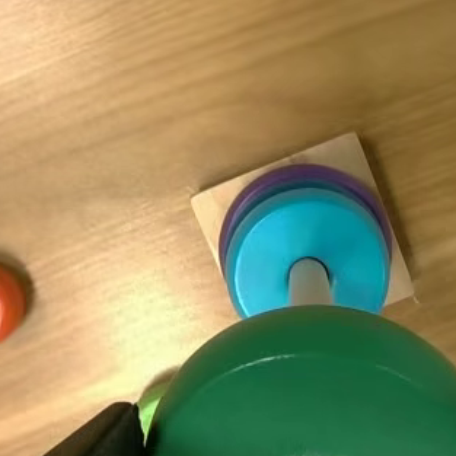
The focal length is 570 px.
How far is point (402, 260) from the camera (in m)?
0.28
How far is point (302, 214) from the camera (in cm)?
20.8
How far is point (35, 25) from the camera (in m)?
0.27
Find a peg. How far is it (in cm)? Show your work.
Pixel: (309, 281)
Edges: (289, 281), (328, 281)
Size in the image = 328 - 289 = 39 px
Actual size ~ 1.4 cm
Distance = focal length * actual size / size in the image = 570 * 1.4 / 39 = 20.5 cm
